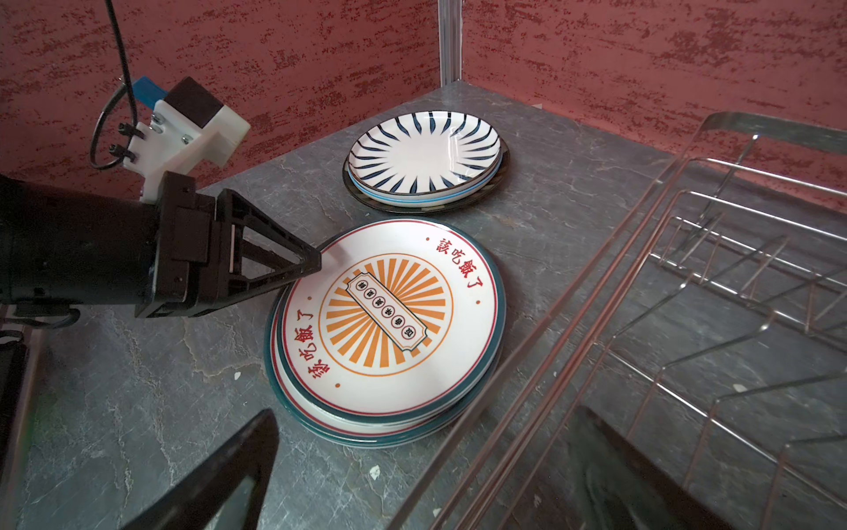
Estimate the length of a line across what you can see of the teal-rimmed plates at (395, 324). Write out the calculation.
Physical span ≈ 19.2 cm
Opposite edges: (310, 430), (467, 236)
Span in the image = √((467 - 310)² + (430 - 236)²) = 250 px
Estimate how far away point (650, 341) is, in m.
0.239
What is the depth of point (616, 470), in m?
0.069
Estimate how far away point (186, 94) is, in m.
0.198
